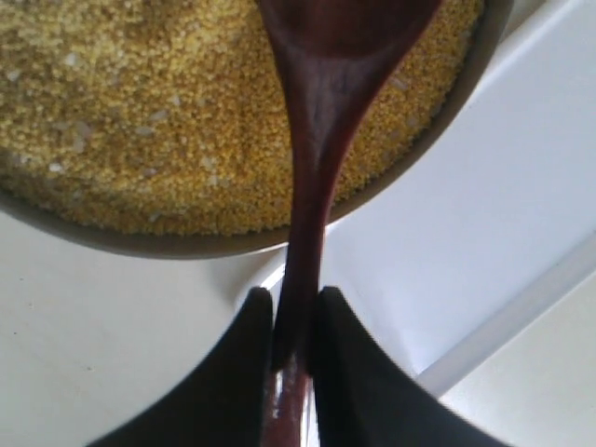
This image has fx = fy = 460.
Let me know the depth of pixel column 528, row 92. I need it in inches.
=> 9.0
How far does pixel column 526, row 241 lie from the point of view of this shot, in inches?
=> 11.4
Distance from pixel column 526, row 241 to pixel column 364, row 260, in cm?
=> 11.2
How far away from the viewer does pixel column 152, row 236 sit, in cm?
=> 13.6
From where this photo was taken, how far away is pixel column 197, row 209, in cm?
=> 13.5
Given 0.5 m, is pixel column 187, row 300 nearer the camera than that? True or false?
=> True.
